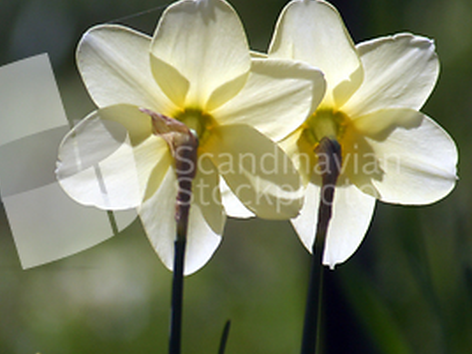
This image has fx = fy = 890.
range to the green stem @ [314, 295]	0.232 m
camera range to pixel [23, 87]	0.307 m
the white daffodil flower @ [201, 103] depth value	0.267 m
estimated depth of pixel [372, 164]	0.273 m
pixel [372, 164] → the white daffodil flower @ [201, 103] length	0.056 m
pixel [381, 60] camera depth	0.266 m
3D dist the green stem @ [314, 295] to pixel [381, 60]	0.078 m
